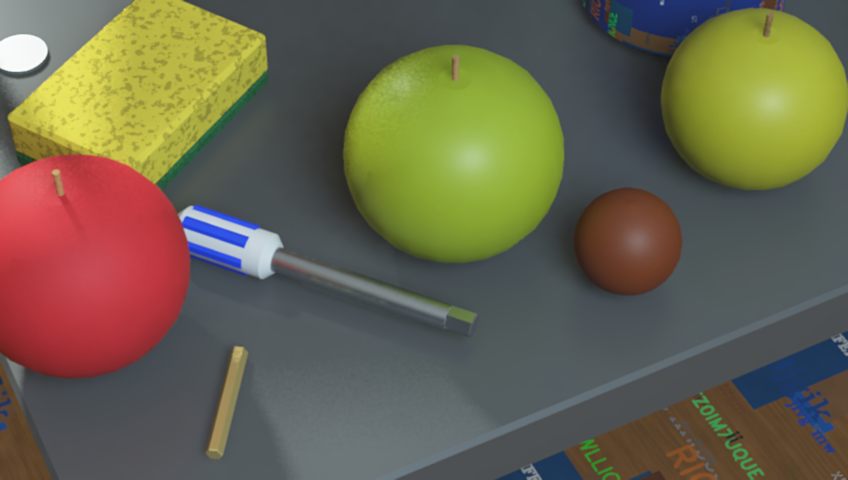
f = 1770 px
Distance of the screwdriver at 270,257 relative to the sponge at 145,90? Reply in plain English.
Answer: Around 0.094 meters.
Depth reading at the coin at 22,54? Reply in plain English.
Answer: Somewhere near 0.746 meters.
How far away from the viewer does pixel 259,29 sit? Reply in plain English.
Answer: Roughly 0.761 meters from the viewpoint.
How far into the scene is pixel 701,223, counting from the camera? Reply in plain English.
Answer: 0.685 meters.
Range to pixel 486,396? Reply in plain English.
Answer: Approximately 0.628 meters.
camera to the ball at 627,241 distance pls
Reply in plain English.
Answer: 0.632 meters or so.
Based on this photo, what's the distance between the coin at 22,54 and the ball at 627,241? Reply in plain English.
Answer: Just about 0.279 meters.
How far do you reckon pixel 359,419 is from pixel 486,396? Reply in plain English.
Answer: That's roughly 0.046 meters.
